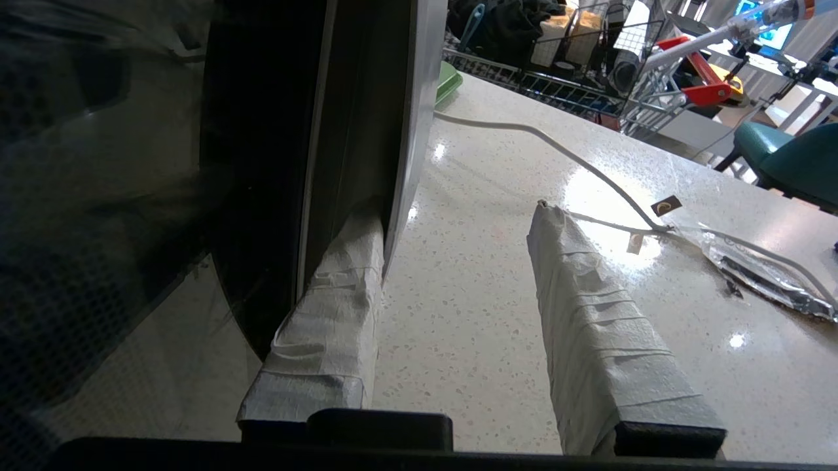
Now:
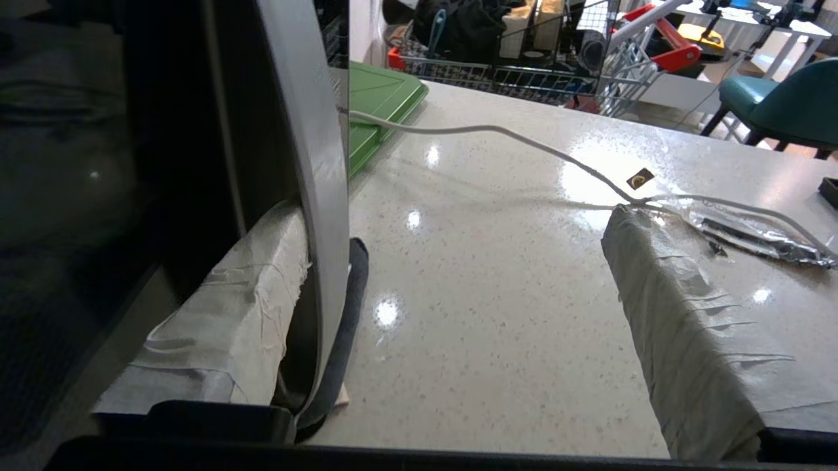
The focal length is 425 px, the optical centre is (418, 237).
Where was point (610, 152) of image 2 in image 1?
[635, 175]
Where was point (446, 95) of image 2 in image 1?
[479, 90]
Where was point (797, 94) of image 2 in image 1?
[808, 151]
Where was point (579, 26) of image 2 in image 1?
[616, 44]
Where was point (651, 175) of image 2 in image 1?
[678, 204]
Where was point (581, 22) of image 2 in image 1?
[619, 41]
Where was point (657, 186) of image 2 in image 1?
[681, 216]
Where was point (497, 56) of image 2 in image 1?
[529, 61]
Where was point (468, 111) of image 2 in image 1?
[500, 109]
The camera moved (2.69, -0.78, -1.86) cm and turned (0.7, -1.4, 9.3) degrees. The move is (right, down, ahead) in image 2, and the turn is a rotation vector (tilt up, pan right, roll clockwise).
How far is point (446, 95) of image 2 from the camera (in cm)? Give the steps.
Match in image 1: (479, 90)
Lens distortion: small
Corrected for the turn = (479, 90) rotated by (-0.7, 1.4, -9.3) degrees = (465, 87)
Shift in x = 465 - 446 = 19 px
Pixels from centre = 465 - 418 = 47 px
Depth = (focal length × move right - pixels from centre × move ahead) / shift = (425 × 2.69 - 47 × (-1.86)) / 19 = (1143.25 - (-87.42)) / 19 = 1230.67 / 19 = 64.8 cm
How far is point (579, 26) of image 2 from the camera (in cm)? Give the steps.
Match in image 1: (616, 44)
Lens distortion: small
Corrected for the turn = (616, 44) rotated by (-0.7, 1.4, -9.3) degrees = (594, 18)
Shift in x = 594 - 579 = 15 px
Pixels from centre = 594 - 418 = 176 px
Depth = (focal length × move right - pixels from centre × move ahead) / shift = (425 × 2.69 - 176 × (-1.86)) / 15 = (1143.25 - (-327.36)) / 15 = 1470.61 / 15 = 98.0 cm
